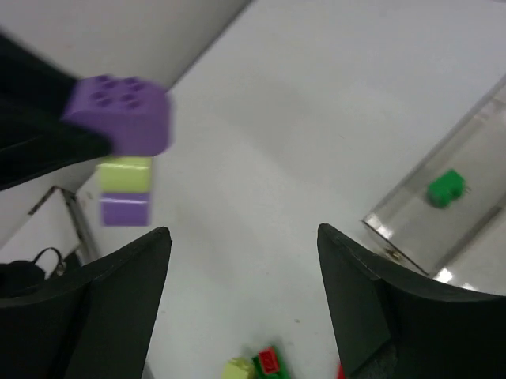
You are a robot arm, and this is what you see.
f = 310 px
On a centred gripper, which side is a bumper pad against the purple lego @ (127,110) least needed, right or left?
=> Right.
Would it be wrong to call the purple lego @ (127,110) the larger one compared with the pale yellow-green brick @ (122,174)?
=> No.
Is it untrue that the green lego @ (447,189) is not left of the pale yellow-green brick @ (122,174)?
=> No.
With only a small cloth at hand, which would be easier to cover completely, the pale yellow-green brick @ (122,174) or the purple lego @ (127,110)?
=> The pale yellow-green brick.
If a flash went off at the camera, which object would its light reach first, the purple lego @ (127,110) or the green lego @ (447,189)?
=> The purple lego.
Reading this image like a line of Arabic text, which would you reach first, the purple lego @ (127,110) or the green lego @ (447,189)?
=> The green lego.
